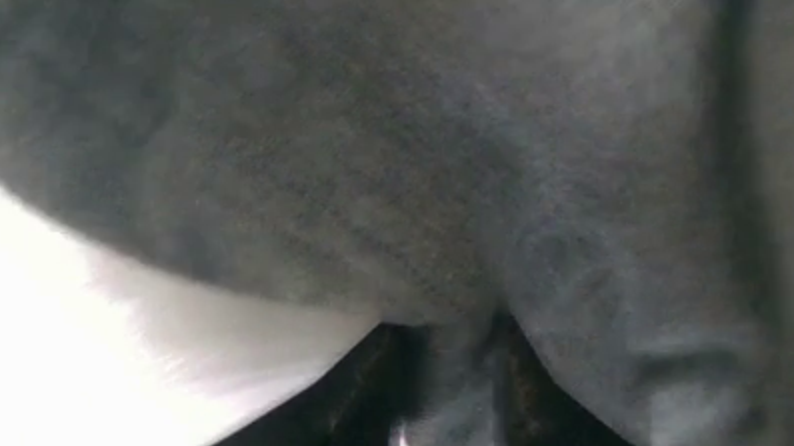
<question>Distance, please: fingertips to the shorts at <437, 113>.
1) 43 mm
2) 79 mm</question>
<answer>1</answer>
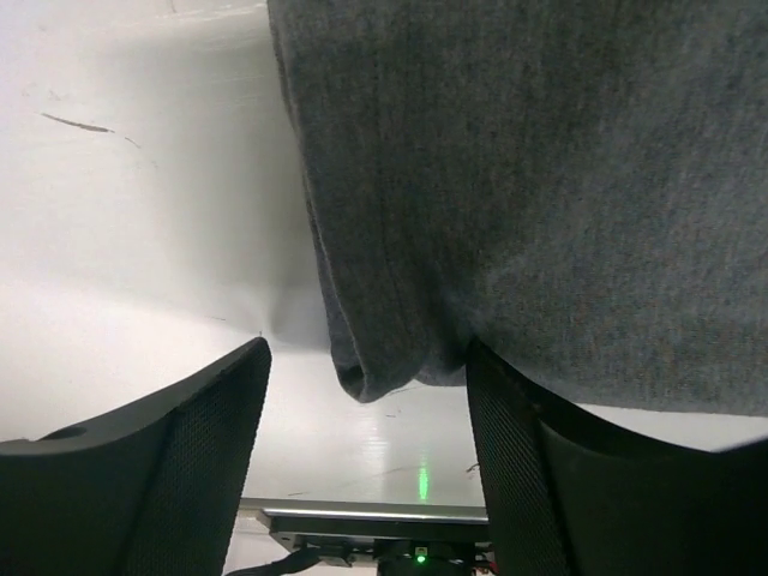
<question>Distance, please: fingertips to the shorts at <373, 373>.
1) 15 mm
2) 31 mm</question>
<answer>1</answer>
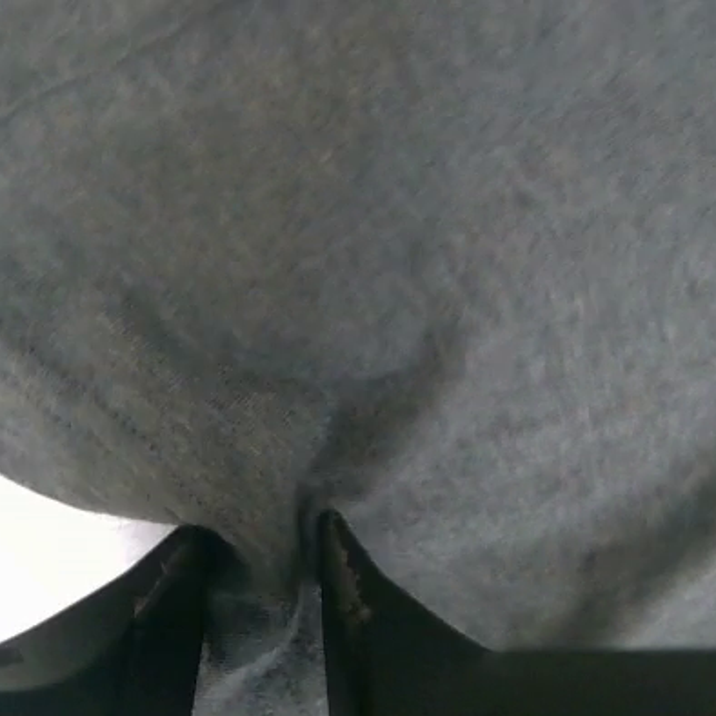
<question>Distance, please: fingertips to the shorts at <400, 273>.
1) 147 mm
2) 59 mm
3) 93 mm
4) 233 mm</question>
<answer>2</answer>
